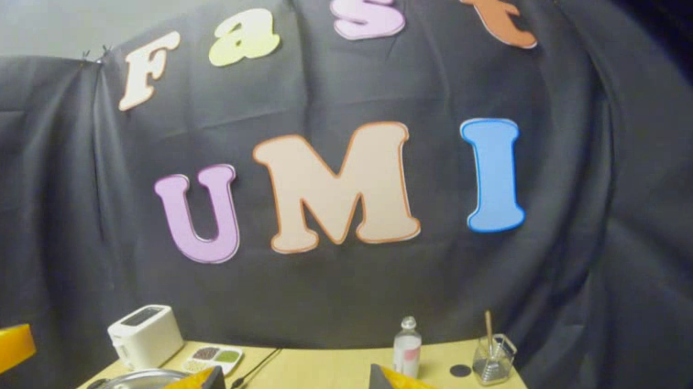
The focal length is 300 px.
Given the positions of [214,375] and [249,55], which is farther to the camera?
[249,55]

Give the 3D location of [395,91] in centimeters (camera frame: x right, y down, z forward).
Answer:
(12.7, -29.0, 67.7)

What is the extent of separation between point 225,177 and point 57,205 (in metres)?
0.630

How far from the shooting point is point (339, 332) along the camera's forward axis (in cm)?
72.5

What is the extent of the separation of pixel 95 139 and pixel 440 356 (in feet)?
4.501

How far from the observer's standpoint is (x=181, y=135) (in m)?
0.729

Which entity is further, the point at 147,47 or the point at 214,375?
the point at 147,47

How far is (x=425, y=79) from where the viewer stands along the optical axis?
67.0 centimetres

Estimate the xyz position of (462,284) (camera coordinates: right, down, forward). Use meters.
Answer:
(0.309, 0.246, 0.689)

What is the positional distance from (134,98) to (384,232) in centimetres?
92.2

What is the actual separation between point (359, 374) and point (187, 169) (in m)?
0.779

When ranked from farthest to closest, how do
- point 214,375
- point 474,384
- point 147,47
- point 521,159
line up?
1. point 147,47
2. point 521,159
3. point 474,384
4. point 214,375

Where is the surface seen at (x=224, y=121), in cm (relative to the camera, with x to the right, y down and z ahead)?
(-31.1, -23.3, 71.5)

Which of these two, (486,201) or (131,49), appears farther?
(131,49)

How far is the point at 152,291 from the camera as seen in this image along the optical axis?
0.762m

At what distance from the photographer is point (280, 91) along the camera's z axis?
0.699 m

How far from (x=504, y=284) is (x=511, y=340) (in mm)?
224

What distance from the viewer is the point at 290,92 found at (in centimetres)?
69.7

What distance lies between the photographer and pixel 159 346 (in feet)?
1.981

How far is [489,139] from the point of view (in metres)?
0.662

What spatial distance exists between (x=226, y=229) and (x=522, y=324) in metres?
0.911

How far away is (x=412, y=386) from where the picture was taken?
10.3 centimetres

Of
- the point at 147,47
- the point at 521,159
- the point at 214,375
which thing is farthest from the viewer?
the point at 147,47
